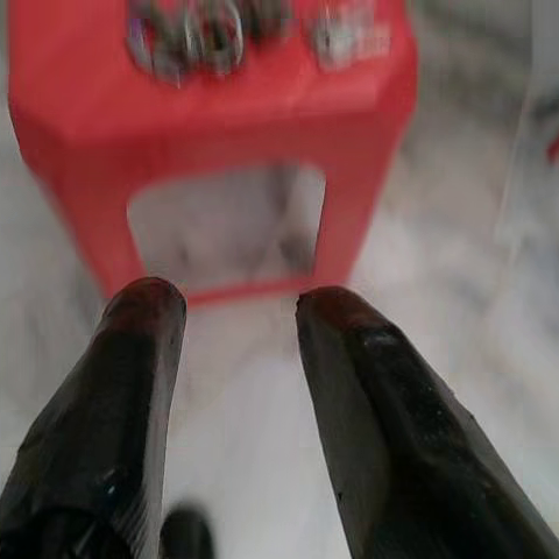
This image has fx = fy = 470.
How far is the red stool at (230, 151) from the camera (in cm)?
32.2
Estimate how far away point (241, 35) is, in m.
0.302
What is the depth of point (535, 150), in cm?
80.9
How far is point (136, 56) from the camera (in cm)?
30.8
